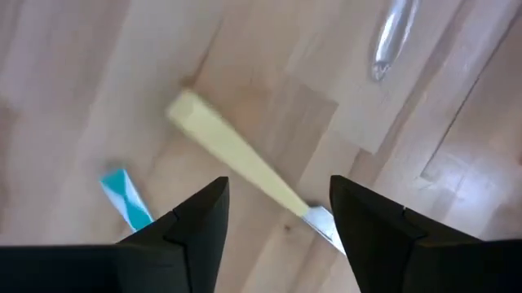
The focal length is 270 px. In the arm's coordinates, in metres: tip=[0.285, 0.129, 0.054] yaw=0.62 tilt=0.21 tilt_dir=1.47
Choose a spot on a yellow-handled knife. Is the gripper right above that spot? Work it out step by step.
Yellow-handled knife: at (237, 155)
Where the gripper would land: (263, 153)
Gap right in the picture ≈ -0.016 m
Gap up in the picture ≈ -0.001 m
Picture right, in the arm's axes = (cos(yaw), sin(yaw)) = (cos(0.62), sin(0.62)) = (0.814, 0.581)
Picture up, in the arm's axes = (-sin(yaw), cos(yaw)) = (-0.581, 0.814)
Move = gap right × picture right + gap up × picture up = -0.016 × (0.814, 0.581) + (-0.001) × (-0.581, 0.814) = (-0.012, -0.010) m
Target = tip + move = (0.285, 0.129) + (-0.012, -0.010) = (0.273, 0.119) m
Length of the move = √((-0.012)² + (-0.010)²) = 0.016 m
Lined up (within 0.02 m)? 0.016 < 0.02, so yes
